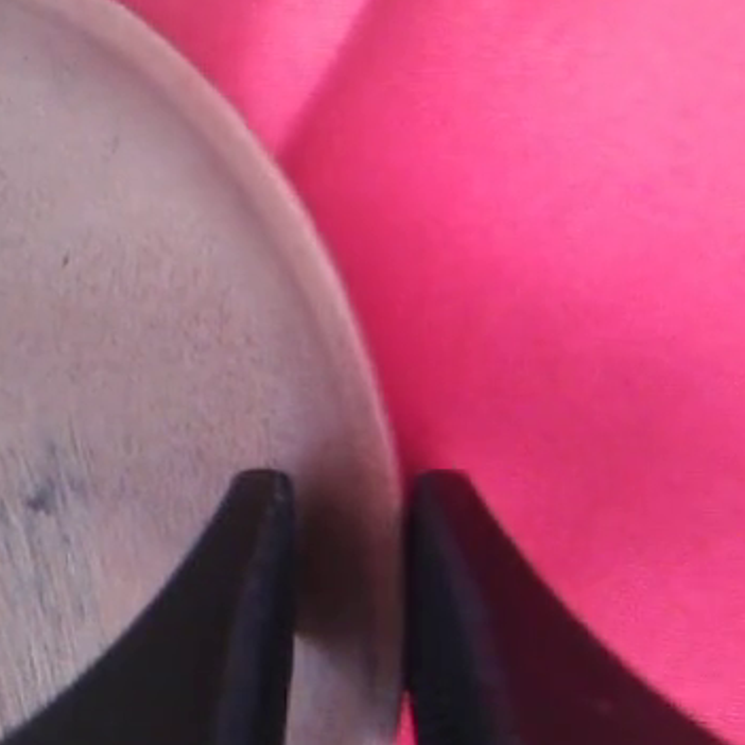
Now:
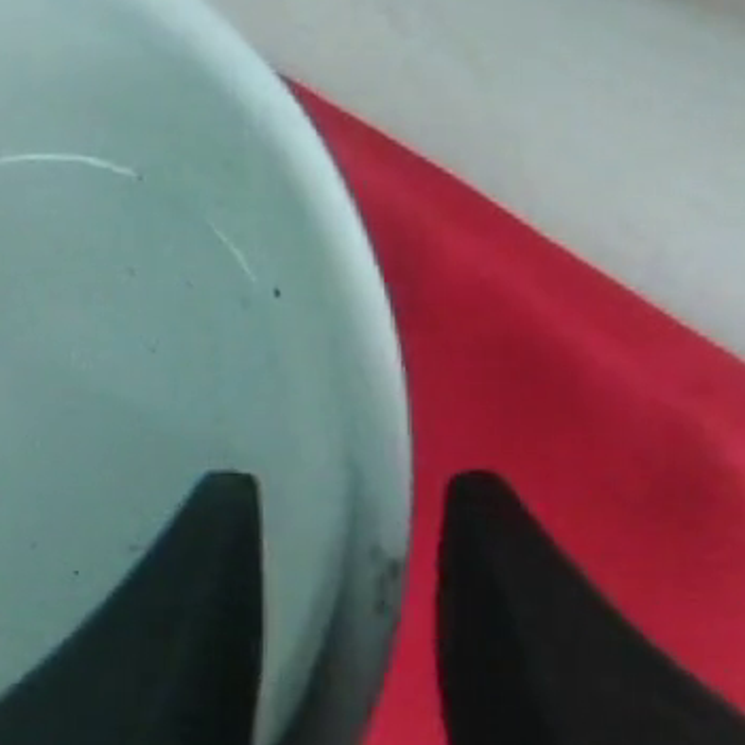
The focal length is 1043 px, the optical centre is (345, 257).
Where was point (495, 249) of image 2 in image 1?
out of view
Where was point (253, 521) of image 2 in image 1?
on the gripper
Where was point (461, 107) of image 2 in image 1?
out of view
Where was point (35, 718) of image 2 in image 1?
on the gripper
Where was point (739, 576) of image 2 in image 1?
out of view
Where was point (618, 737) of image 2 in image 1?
on the gripper
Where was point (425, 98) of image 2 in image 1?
out of view
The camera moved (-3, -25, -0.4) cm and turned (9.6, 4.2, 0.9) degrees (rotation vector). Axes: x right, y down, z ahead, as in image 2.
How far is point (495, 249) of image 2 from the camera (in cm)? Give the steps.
Same point in image 1: out of view, so can't triangulate
Estimated depth ≈ 14.4 cm
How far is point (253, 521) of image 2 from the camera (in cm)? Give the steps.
Same point in image 1: it moves with the camera, so can't triangulate
Estimated depth ≈ 10.3 cm
